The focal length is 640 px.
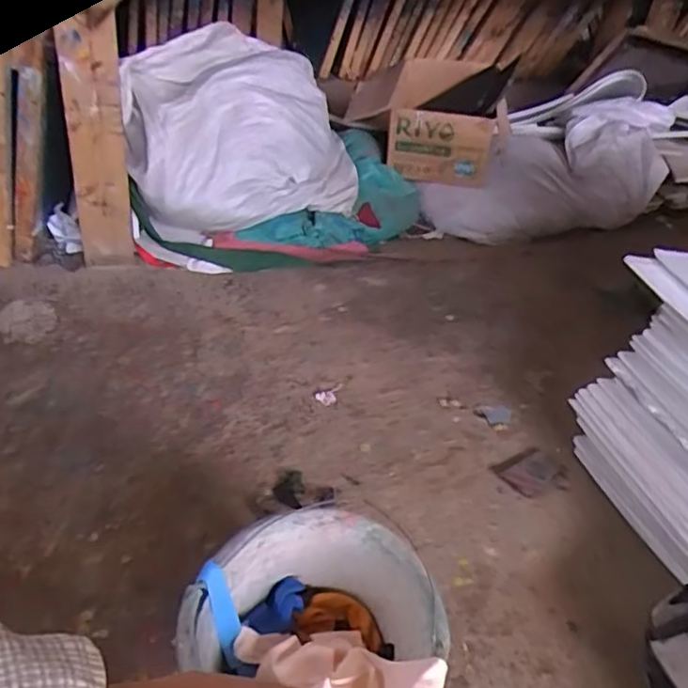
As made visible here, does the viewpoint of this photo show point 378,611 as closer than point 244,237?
Yes

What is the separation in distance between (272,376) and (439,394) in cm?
29.8

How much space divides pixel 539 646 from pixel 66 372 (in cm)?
85.4

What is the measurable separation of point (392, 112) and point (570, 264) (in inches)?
22.45

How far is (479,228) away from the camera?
1573 mm

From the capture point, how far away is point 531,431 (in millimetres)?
1059

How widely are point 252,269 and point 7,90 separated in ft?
1.803

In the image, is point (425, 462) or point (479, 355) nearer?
point (425, 462)

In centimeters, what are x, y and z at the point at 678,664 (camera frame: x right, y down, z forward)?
(35.2, 33.7, 67.1)

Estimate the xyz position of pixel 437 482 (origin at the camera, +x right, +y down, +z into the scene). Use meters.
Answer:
(0.141, 0.208, 0.959)

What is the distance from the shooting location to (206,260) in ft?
4.432

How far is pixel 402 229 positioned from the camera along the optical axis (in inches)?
61.29

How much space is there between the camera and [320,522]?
0.705 metres

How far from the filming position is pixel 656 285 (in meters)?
0.779

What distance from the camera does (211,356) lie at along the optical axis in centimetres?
113.5

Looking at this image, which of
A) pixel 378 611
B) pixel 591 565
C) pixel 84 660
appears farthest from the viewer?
pixel 591 565

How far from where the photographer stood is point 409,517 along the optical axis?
0.902 metres

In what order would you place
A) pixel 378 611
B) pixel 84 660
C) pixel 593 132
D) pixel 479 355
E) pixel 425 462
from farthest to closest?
pixel 593 132, pixel 479 355, pixel 425 462, pixel 378 611, pixel 84 660

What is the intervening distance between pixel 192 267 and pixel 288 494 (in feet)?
2.064

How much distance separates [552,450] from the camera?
102.4 centimetres

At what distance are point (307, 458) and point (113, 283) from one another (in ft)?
1.957

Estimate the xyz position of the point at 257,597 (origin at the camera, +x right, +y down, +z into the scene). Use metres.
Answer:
(-0.096, 0.281, 0.706)
